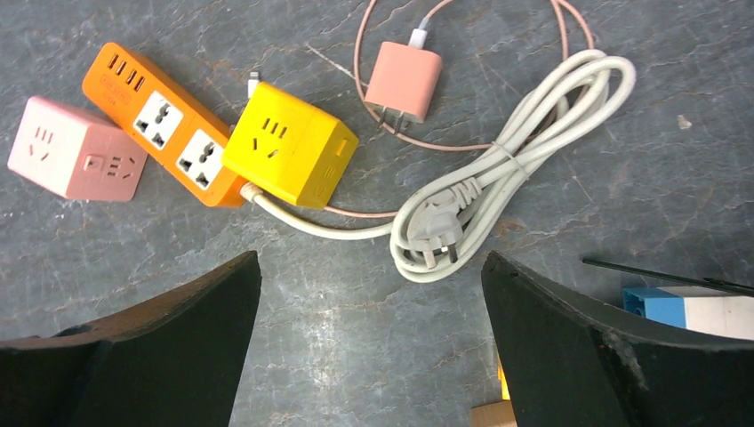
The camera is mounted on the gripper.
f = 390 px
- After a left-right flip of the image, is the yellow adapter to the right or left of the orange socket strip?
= left
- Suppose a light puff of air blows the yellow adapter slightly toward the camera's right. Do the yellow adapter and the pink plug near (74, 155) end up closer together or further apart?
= further apart
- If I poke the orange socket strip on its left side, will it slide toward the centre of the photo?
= yes
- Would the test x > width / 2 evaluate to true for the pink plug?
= no
